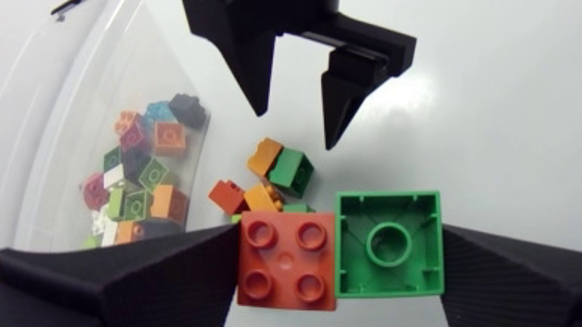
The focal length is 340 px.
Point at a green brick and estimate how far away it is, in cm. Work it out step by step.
Location: (388, 240)
Edges: (336, 244), (441, 244)
Size in the image = 441 - 336 = 105 px
Real size ~ 3.1 cm
Depth = focal length * real size / size in the image = 340 * 3.1 / 105 = 10.0 cm
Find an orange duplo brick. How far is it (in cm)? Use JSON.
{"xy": [287, 258], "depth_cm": 9.7}
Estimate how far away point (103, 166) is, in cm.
19.5
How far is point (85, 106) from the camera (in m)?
0.167
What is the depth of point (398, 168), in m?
0.285
